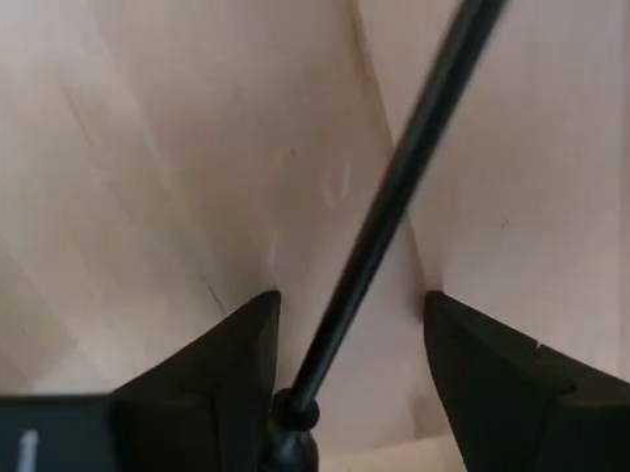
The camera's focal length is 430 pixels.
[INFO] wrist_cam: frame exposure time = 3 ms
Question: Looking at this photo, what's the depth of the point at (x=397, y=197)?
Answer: 97 millimetres.

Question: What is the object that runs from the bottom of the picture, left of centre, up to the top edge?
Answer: A thin dark rod

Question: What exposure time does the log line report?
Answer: The log line reports an exposure time of 3 ms.

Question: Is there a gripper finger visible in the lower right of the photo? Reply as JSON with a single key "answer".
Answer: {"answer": "yes"}

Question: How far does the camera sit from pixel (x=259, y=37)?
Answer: 87 millimetres.

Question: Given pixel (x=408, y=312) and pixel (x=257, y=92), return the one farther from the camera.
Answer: Pixel (x=408, y=312).

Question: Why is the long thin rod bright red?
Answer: The long thin rod isn't red; it is black.

